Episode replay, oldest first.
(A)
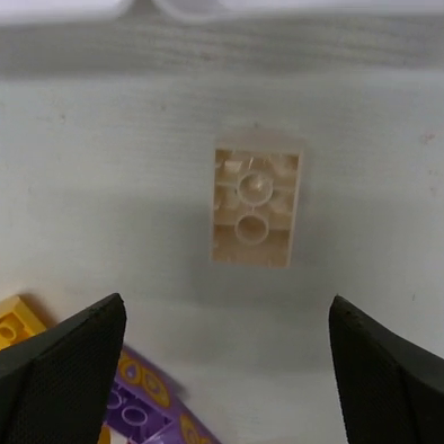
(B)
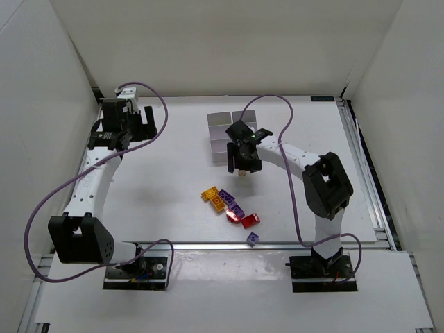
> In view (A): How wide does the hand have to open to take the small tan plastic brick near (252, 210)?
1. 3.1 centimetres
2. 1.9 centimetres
1
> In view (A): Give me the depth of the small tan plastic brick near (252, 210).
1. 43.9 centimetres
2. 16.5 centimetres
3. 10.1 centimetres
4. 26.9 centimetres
2
